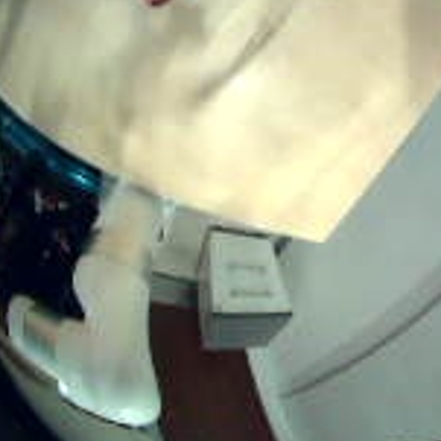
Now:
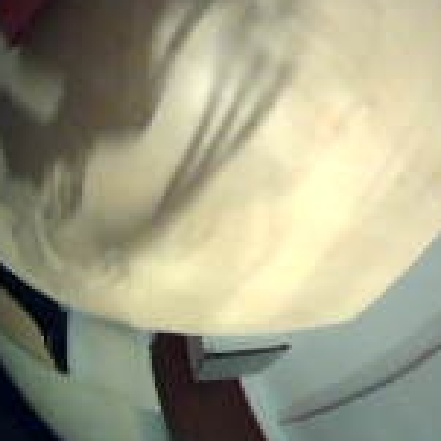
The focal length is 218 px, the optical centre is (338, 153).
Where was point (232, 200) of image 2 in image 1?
[229, 93]
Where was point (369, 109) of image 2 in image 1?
[292, 52]
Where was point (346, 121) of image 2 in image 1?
[280, 57]
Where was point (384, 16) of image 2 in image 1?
[292, 10]
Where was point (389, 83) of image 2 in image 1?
[301, 39]
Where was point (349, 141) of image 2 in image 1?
[283, 68]
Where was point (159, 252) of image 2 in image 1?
[191, 122]
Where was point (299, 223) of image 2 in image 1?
[262, 114]
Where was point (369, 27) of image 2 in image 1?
[285, 16]
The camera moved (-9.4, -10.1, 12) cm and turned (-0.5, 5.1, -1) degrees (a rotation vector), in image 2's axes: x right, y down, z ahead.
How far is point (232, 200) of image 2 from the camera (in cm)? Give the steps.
Match in image 1: (229, 93)
Lens distortion: too large to triangulate
Depth by eye ≈ 10.8 cm
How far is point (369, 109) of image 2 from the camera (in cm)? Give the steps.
Match in image 1: (292, 52)
Lens distortion: too large to triangulate
Depth by eye ≈ 12.3 cm
